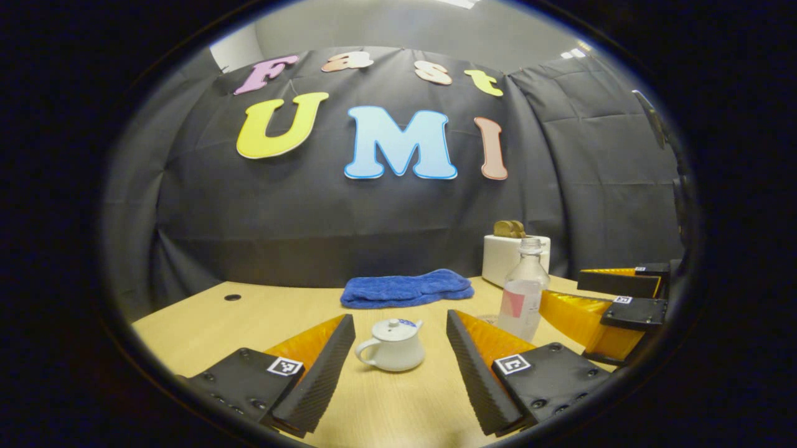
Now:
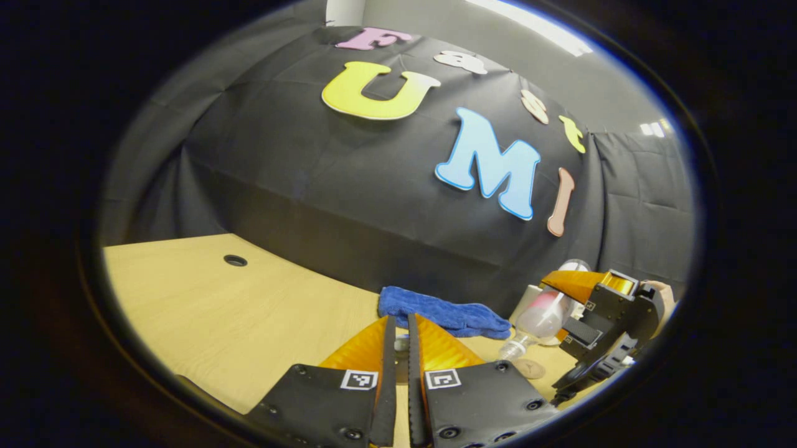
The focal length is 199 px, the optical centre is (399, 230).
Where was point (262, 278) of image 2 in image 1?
[254, 303]
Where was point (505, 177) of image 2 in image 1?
[414, 150]
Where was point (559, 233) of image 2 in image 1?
[502, 175]
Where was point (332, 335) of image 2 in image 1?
[302, 325]
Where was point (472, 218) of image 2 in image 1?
[397, 197]
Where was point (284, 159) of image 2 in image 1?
[234, 211]
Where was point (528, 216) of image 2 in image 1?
[452, 174]
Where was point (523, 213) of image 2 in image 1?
[446, 174]
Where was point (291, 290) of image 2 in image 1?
[274, 305]
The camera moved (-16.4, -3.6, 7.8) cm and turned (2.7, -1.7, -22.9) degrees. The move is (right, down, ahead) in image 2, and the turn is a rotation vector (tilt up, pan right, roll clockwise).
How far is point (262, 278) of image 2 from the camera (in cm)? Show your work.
Same point in image 1: (254, 303)
Lens distortion: too large to triangulate
Depth ≈ 33.2 cm
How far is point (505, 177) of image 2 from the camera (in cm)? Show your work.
Same point in image 1: (414, 150)
Lens distortion: too large to triangulate
Depth ≈ 56.6 cm
